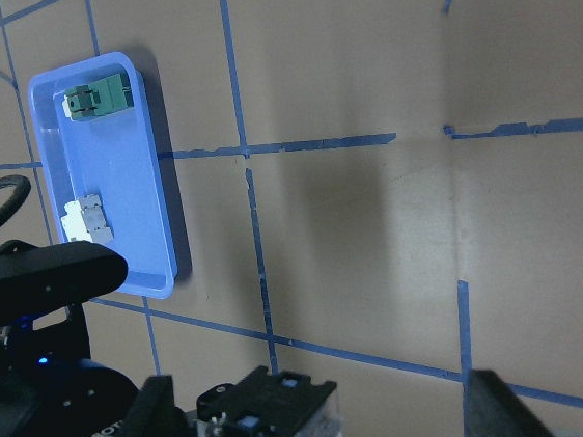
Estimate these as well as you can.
Between pixel (368, 395) and pixel (470, 330), the one lying at greater depth is pixel (368, 395).
The depth of pixel (459, 375) is 48.0 centimeters.
Of pixel (174, 367) and pixel (531, 48), the lower depth value goes to pixel (531, 48).
